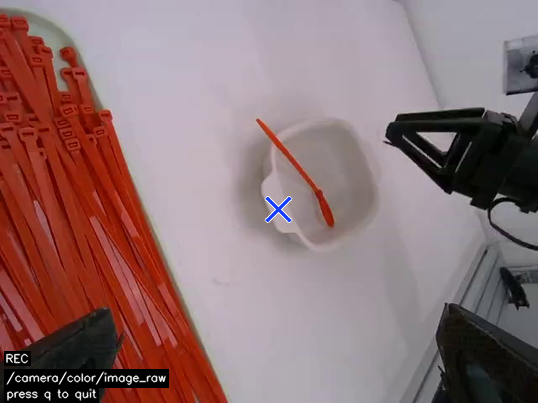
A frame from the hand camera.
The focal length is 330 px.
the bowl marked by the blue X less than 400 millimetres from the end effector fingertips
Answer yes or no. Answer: Yes
